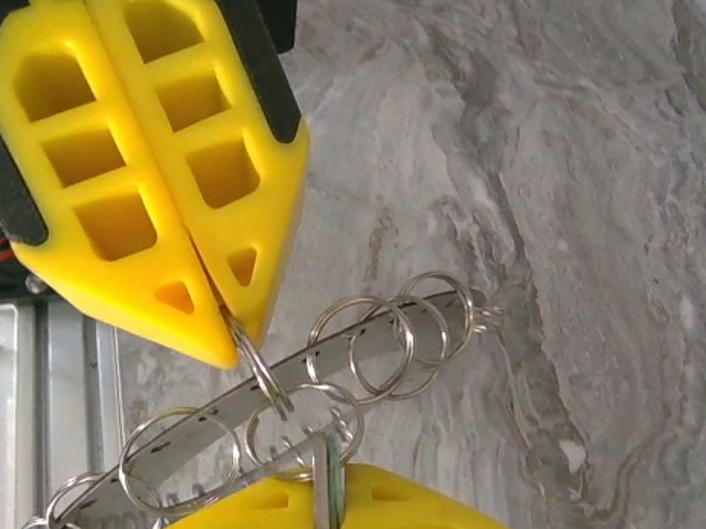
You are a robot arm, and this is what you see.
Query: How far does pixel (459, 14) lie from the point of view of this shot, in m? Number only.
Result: 0.665
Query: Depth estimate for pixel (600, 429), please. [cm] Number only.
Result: 42.8
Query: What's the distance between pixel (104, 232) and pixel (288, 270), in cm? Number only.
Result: 34.5
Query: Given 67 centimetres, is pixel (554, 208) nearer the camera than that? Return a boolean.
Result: True
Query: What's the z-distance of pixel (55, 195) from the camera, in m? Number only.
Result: 0.088
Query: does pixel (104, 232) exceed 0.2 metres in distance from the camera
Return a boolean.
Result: False
